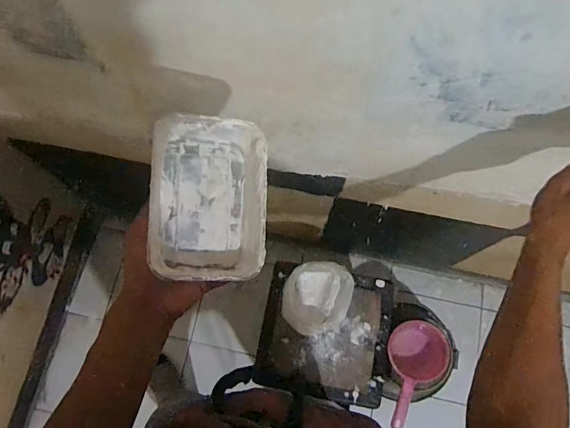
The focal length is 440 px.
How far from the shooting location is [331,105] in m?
0.627

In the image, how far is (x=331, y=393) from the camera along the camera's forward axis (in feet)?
3.221

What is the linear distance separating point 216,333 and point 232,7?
1.116 metres

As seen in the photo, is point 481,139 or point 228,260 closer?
point 228,260

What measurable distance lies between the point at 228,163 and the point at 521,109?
0.372m

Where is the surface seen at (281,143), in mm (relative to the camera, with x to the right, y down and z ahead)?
(-7, -125, 782)

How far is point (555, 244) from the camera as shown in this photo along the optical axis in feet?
1.590

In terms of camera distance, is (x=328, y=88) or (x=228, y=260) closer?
(x=228, y=260)

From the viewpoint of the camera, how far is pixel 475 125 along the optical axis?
612mm

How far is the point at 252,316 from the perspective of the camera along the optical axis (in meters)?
1.411

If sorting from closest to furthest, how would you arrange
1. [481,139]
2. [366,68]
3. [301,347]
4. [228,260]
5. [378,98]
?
[228,260] < [366,68] < [378,98] < [481,139] < [301,347]

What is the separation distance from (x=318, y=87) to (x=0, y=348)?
1040 mm

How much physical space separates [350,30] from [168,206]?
274mm

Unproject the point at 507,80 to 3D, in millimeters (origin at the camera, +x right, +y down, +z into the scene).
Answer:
(257, -154, 515)

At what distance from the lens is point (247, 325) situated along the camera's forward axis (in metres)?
1.405

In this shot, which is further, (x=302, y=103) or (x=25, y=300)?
(x=25, y=300)

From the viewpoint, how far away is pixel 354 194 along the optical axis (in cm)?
92.5

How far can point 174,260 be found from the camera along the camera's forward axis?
18.51 inches

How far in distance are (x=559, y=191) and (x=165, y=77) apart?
0.532m

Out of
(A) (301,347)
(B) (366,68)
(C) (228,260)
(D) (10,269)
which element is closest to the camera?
(C) (228,260)

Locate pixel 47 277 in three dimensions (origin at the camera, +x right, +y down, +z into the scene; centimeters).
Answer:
(-68.7, 18.4, 125.3)

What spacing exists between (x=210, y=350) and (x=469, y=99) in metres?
1.113

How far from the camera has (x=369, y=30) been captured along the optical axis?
0.472m
